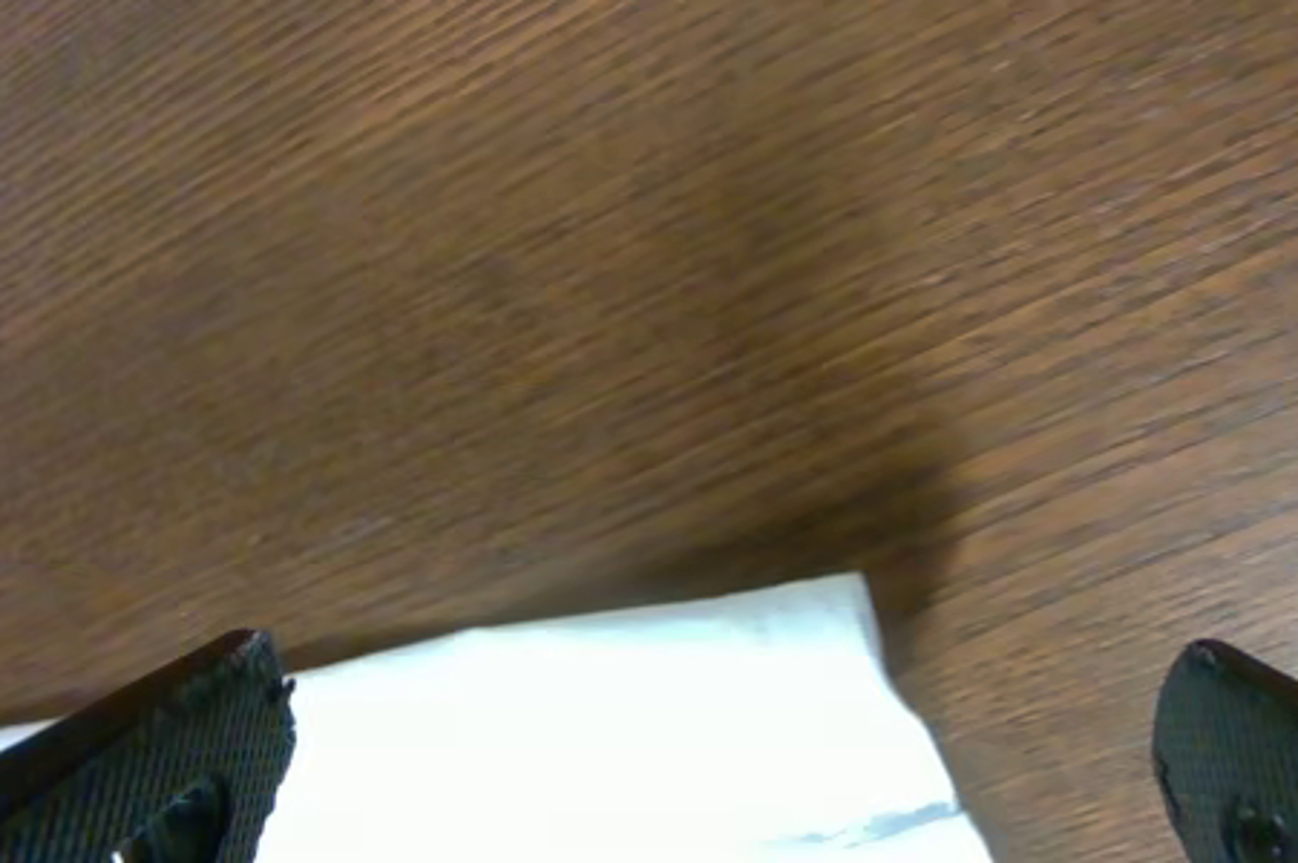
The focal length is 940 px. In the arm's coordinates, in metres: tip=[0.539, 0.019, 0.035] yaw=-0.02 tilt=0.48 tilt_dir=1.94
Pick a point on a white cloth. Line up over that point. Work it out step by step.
White cloth: at (677, 732)
Going straight down, the gripper lands at: (779, 586)
Gap right in the image: about -0.016 m
Gap up in the image: about -0.023 m
Image right, in the arm's axes = (cos(yaw), sin(yaw)) = (cos(-0.02), sin(-0.02)) = (1.000, -0.020)
Image up, in the arm's axes = (-sin(yaw), cos(yaw)) = (0.020, 1.000)
Move = gap right * image right + gap up * image up = -0.016 * (1.000, -0.020) + (-0.023) * (0.020, 1.000) = (-0.016, -0.023) m
New position = tip + move = (0.539, 0.019) + (-0.016, -0.023) = (0.523, -0.004) m
Distance to move = sqrt((-0.016)^2 + (-0.023)^2) = 0.028 m
Already lined up (within 0.02 m)? 0.028 >= 0.02, so no
